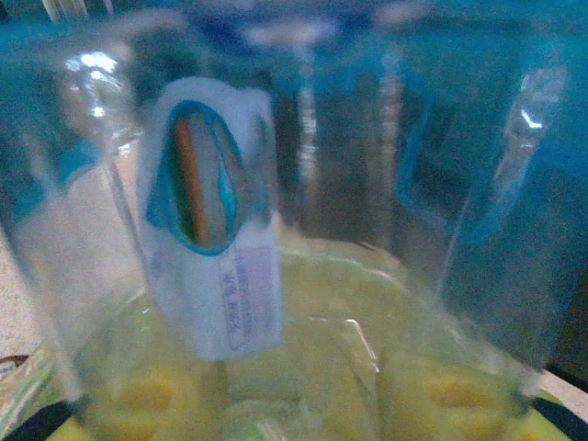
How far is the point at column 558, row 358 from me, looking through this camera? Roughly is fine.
46 centimeters.
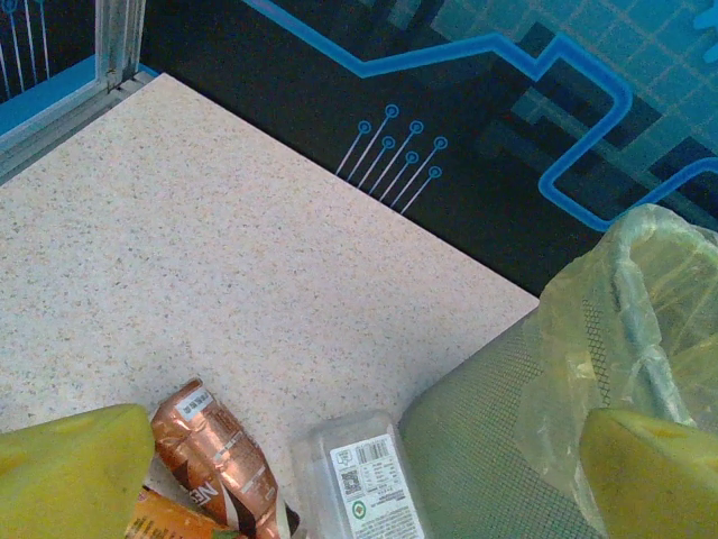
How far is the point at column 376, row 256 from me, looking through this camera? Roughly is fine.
57 centimeters.
